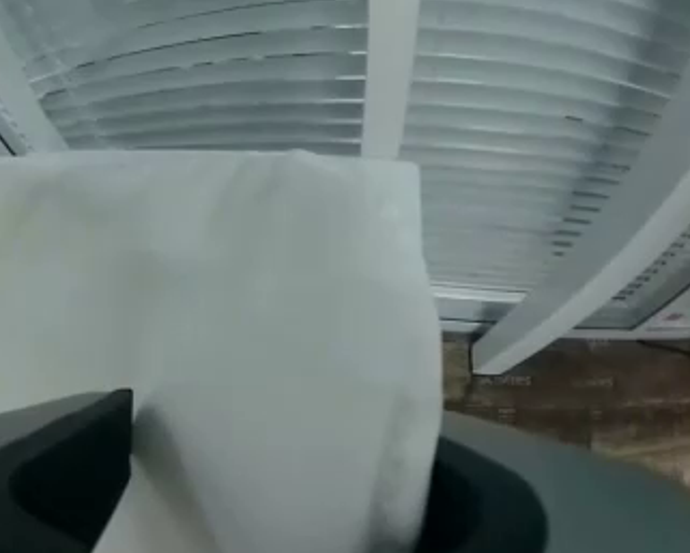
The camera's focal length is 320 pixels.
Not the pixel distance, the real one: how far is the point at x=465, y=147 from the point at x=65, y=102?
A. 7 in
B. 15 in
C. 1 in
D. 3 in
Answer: B
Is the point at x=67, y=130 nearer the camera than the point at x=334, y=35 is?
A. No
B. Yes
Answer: A
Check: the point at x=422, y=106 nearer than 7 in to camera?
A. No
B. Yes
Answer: A
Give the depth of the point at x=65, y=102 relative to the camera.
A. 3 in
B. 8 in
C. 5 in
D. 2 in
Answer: B
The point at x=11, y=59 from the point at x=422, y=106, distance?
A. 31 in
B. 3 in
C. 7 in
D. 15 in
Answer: D
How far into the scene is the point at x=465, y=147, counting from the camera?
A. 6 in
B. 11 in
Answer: B
